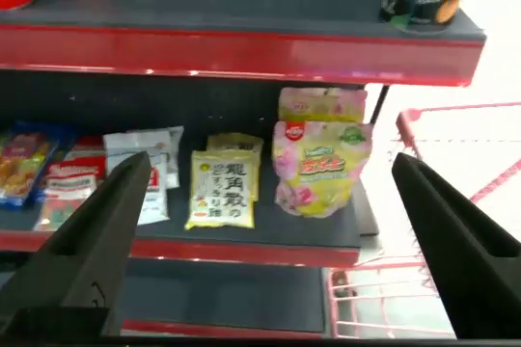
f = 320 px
In the camera's frame, with x forward, y left, z up, what is the (x, y, z) position of the yellow packet in inches? (25.5, 1.8, -1.2)
Express the location of the pink-and-green pouch relative to the camera as a 3D vector in inches, with the axes being x forward, y left, z up. (21.7, -5.2, 1.1)
